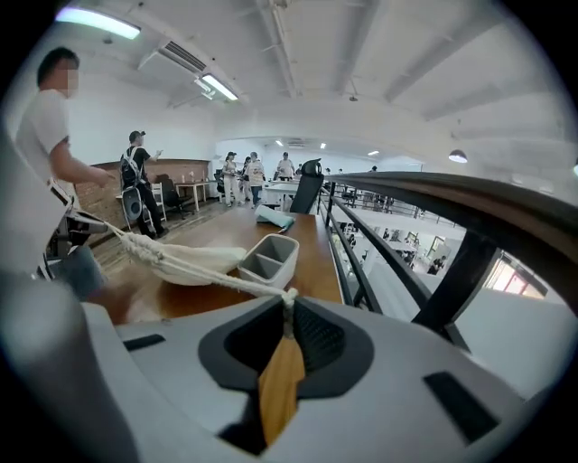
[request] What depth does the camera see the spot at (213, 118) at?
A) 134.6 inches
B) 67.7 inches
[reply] A) 134.6 inches
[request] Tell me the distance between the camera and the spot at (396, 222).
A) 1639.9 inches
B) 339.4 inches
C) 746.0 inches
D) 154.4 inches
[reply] D) 154.4 inches
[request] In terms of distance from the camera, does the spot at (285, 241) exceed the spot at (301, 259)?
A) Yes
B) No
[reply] B) No
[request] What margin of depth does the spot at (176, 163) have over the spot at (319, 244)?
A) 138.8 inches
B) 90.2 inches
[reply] B) 90.2 inches
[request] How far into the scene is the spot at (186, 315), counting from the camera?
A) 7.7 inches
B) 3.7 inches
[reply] A) 7.7 inches
